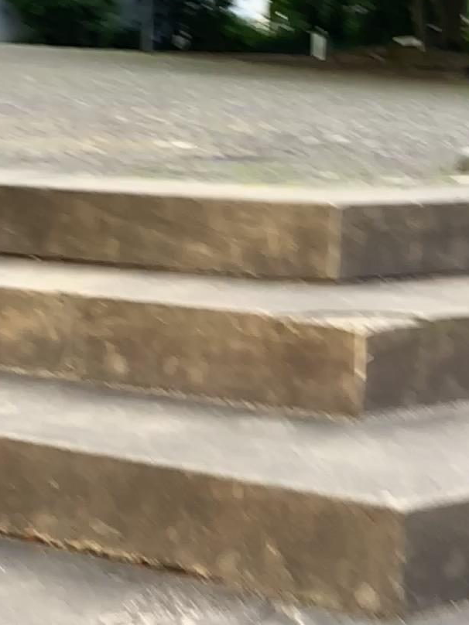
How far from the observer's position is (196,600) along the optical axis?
1.54 meters

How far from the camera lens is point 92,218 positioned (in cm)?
243

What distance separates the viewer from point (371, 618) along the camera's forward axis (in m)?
1.51

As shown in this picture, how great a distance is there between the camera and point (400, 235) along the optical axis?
2356mm

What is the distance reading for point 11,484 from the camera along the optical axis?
174cm

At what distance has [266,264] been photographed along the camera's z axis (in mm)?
2271

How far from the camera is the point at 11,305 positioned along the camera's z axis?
7.11ft

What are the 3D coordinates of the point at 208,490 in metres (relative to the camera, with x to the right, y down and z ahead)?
(-0.03, 0.23, 1.61)

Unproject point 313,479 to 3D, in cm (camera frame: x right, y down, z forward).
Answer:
(10, 21, 160)

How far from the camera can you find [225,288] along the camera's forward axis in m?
2.14

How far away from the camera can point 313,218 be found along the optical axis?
2.31 meters
